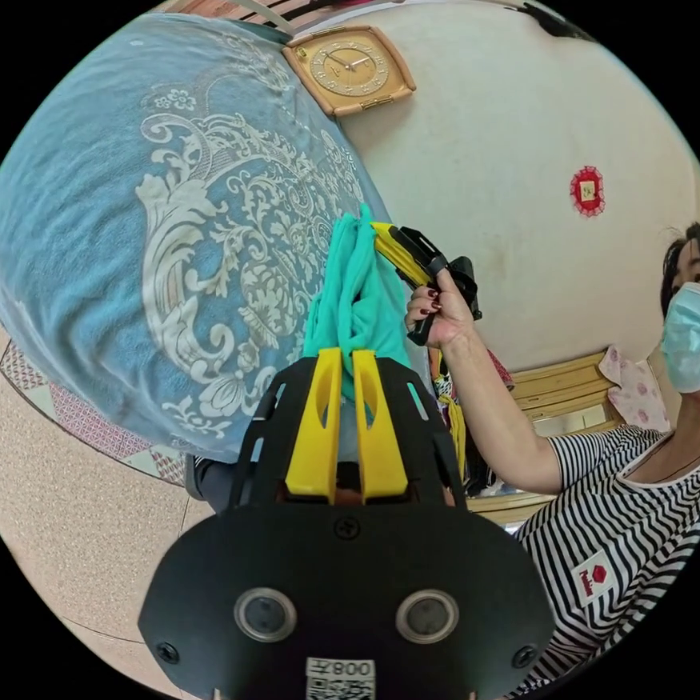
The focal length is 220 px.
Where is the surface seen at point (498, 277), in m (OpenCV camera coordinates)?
(0.895, -0.444, 1.140)

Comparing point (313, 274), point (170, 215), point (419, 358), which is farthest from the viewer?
point (419, 358)

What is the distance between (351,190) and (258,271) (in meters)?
0.55

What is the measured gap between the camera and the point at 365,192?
0.69 metres

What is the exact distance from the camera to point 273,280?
0.21m

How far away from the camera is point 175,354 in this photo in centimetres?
11.6

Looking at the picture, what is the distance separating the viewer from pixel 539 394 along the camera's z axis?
1537 mm

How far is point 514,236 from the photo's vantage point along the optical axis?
3.023 ft

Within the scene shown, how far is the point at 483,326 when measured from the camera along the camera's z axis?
1466mm

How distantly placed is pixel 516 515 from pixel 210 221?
222.9cm

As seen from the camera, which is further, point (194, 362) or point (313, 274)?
point (313, 274)

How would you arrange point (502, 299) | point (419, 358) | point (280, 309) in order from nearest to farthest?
point (280, 309) < point (419, 358) < point (502, 299)

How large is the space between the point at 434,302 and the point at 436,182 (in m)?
0.92

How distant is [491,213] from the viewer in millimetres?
867

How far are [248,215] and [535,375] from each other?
7.819 feet

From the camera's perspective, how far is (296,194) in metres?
0.29

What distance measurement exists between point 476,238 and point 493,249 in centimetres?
12.7

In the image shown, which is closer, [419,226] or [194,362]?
[194,362]

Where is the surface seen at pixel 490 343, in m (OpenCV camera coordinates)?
(1.121, -0.059, 1.595)

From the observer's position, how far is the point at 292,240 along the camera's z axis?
0.26 m

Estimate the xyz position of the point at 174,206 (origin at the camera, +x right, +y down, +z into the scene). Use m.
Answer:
(-0.129, -0.107, 0.115)

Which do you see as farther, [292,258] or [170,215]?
[292,258]

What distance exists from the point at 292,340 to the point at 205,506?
2.467 ft
